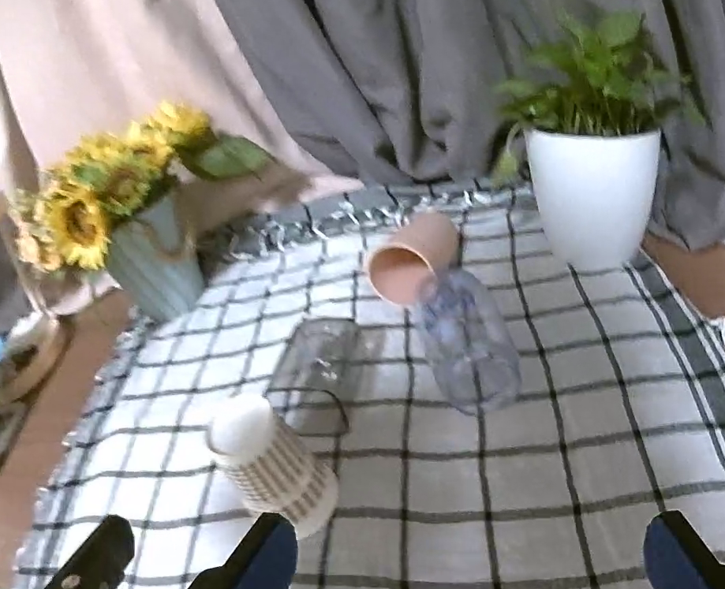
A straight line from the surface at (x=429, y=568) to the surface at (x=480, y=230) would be 42.6 centimetres long.
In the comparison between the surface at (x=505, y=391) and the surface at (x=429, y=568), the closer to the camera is the surface at (x=429, y=568).
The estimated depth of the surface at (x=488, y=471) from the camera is 31.1 centimetres.
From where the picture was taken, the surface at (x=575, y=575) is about 22.9 centimetres away.
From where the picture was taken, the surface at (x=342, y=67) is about 56.5 centimetres away.
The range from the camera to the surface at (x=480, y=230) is 59.1 centimetres.
